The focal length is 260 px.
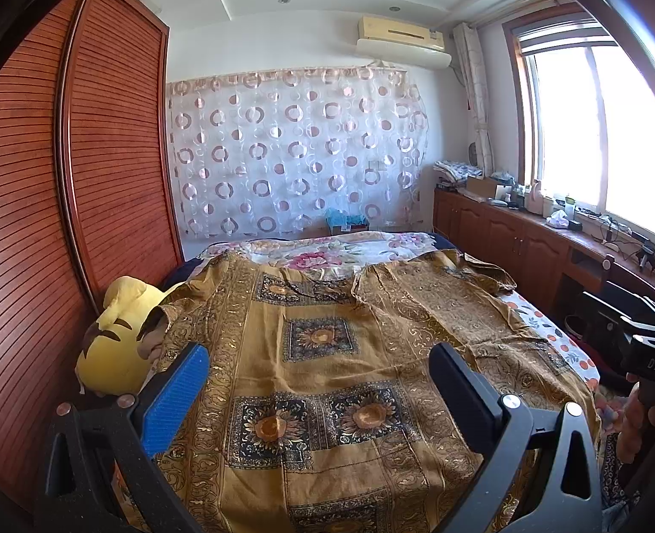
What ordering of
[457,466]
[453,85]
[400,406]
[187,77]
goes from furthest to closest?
1. [453,85]
2. [187,77]
3. [400,406]
4. [457,466]

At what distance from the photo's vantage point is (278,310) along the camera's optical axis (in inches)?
16.67

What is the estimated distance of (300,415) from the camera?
0.24m

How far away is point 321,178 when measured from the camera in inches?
84.04

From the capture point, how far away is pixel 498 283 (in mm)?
457

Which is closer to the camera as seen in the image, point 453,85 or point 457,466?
point 457,466

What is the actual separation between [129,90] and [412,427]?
4.336 feet

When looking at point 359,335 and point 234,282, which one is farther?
point 234,282

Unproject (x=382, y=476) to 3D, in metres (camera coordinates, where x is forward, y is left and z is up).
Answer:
(0.176, -0.051, -0.186)

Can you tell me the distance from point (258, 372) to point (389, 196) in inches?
85.94

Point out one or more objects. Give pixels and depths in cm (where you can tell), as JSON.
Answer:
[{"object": "golden-brown patterned garment", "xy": [324, 361], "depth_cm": 31.8}, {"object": "yellow plush toy", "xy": [119, 335], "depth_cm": 46.6}, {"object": "floral bedsheet", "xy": [324, 254], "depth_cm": 137.8}, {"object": "red-brown slatted wardrobe", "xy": [68, 199]}]

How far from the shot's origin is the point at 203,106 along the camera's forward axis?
5.625 ft

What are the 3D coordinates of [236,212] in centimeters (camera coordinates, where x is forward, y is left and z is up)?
(213.1, 77.6, 46.6)

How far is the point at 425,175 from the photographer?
221.4 cm

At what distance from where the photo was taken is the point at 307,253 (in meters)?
1.40

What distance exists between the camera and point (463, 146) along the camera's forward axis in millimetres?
2148

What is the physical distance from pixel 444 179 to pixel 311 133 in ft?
4.05

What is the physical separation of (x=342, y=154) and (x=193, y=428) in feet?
7.18
